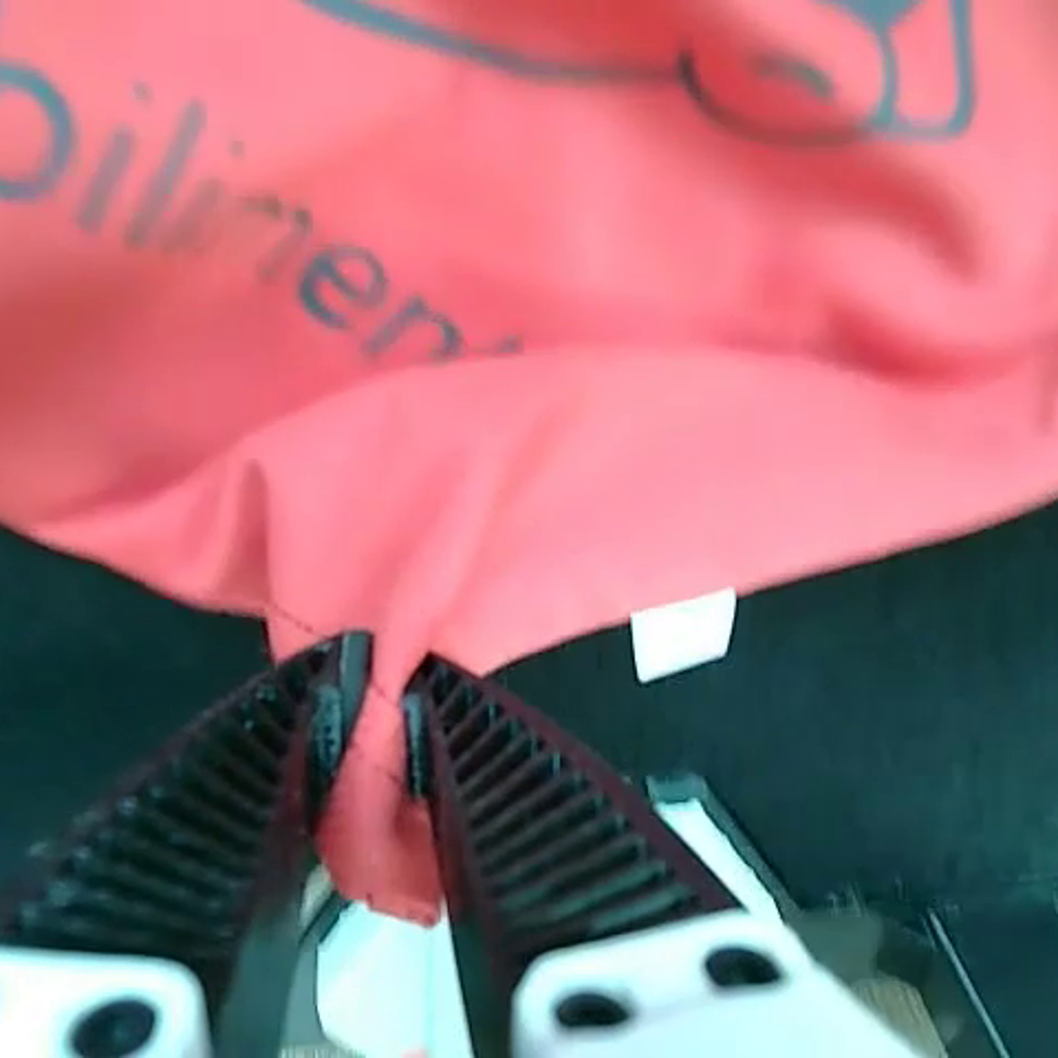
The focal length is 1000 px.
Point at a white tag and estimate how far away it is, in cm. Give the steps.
Location: (684, 635)
Edges: (633, 650), (733, 624)
Span in the image = sqrt((733 - 633)^2 + (650 - 624)^2) = 103 px
Physical span ≈ 1.8 cm
Distance = focal length * physical span / span in the image = 1000 * 1.8 / 103 = 17.5 cm
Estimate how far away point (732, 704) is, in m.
0.186
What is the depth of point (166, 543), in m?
0.154
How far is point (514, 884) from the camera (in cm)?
9.0
